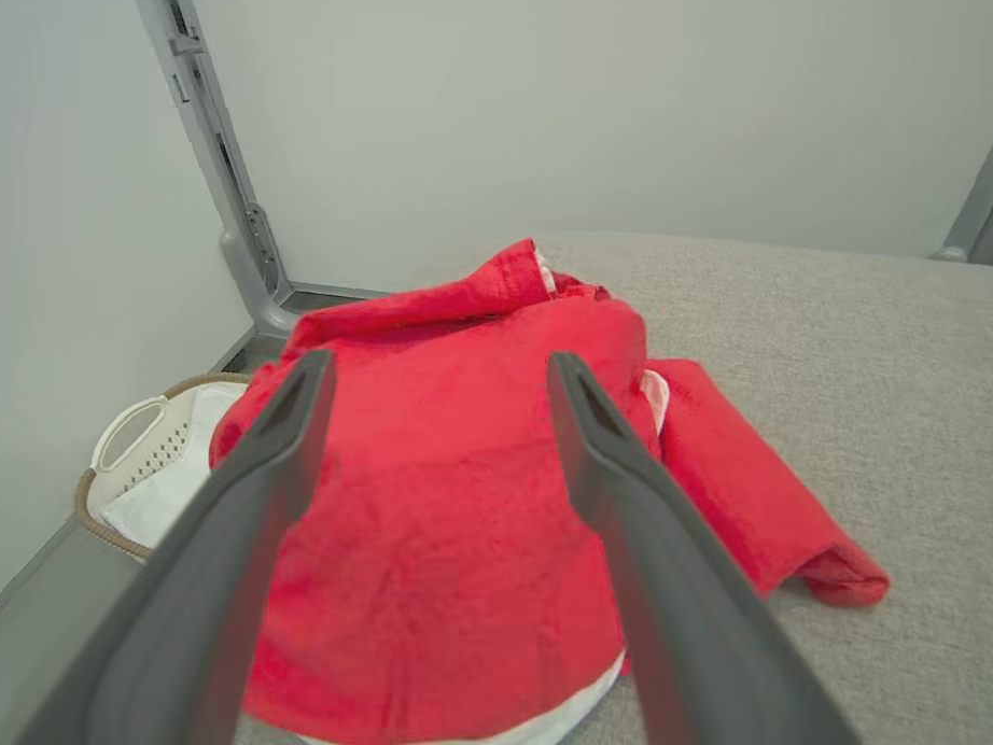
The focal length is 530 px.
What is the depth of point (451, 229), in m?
0.816
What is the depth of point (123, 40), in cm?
58.3
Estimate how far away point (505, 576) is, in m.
0.167
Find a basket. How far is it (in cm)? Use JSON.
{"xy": [150, 460], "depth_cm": 64.1}
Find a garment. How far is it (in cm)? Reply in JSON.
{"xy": [445, 509], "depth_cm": 17.2}
